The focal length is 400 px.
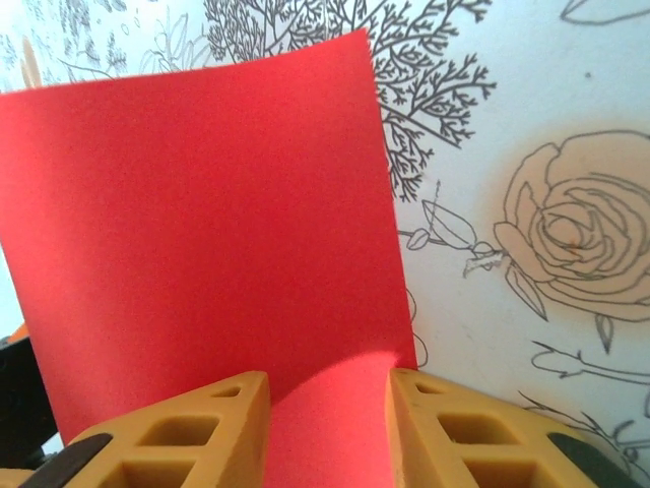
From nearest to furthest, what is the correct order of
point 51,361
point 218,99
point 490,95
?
point 490,95 < point 218,99 < point 51,361

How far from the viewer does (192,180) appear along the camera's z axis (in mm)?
90

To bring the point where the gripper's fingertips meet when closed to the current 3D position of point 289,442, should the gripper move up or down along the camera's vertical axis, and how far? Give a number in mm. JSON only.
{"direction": "down", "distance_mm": 19}

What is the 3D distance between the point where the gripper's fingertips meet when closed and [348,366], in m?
0.007

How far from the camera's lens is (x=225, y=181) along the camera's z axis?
0.293 feet

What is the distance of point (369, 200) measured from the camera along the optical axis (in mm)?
81

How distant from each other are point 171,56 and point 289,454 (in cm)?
12.7

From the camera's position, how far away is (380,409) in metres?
0.095

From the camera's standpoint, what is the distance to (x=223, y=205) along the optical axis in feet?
0.298

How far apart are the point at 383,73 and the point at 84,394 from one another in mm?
112

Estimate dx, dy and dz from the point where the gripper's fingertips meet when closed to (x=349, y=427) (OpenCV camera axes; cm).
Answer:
(0.5, 1.2, 0.6)

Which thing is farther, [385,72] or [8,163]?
[8,163]

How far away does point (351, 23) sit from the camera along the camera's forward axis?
75 millimetres

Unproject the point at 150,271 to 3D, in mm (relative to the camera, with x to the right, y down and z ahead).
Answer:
(-41, 7, 94)

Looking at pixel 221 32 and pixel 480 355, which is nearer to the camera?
pixel 480 355

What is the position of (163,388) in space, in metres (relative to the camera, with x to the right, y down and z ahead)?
(-0.041, 0.037, 0.101)

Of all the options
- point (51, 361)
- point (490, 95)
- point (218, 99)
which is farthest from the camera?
point (51, 361)

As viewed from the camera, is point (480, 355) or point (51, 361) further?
point (51, 361)

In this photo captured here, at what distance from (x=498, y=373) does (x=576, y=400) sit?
0.042 feet

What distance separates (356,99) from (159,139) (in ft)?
0.146

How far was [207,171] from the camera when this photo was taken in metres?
0.089

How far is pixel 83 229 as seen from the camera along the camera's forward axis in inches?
3.69

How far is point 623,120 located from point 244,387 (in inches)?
3.01

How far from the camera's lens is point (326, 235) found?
3.40 inches

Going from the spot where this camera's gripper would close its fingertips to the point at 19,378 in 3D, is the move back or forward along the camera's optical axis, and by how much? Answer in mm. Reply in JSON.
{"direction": "forward", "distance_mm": 60}

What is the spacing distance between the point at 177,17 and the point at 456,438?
0.135 metres

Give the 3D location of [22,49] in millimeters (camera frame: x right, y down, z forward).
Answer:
(-229, -147, 300)
